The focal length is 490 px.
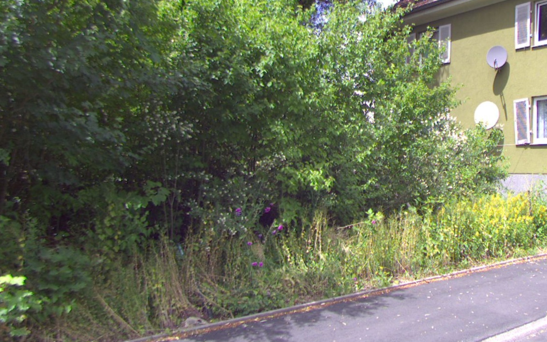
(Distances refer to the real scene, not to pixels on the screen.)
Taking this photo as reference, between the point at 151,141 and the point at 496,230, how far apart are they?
5.44 metres

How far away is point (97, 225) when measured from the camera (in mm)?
5262

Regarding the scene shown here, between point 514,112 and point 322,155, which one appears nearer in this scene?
point 322,155

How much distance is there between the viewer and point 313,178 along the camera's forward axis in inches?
239

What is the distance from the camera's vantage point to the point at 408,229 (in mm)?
6672

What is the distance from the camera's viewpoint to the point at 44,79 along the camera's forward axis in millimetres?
4478

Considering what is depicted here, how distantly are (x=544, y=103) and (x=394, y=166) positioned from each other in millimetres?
7606

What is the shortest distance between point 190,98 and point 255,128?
3.46 feet

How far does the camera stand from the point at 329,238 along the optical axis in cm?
636

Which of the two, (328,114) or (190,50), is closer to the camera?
(190,50)

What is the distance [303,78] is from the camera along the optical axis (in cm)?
653

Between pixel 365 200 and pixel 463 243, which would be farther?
pixel 365 200

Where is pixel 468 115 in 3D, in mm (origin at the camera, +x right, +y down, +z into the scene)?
(6300, -1748, 15198)

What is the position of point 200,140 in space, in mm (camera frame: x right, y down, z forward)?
(-964, -393, 6775)

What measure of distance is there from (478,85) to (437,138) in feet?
22.2

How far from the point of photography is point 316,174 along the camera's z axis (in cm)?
692

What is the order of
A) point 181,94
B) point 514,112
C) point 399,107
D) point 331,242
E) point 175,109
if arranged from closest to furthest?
point 175,109, point 181,94, point 331,242, point 399,107, point 514,112

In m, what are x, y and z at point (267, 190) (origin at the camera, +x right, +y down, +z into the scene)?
(-0.07, 0.26, 6.84)

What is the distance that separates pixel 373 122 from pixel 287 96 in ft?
9.50

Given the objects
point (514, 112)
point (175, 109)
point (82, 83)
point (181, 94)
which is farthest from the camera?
point (514, 112)

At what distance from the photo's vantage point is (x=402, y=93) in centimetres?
871

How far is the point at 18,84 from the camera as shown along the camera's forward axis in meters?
4.23

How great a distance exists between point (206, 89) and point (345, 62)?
2045mm
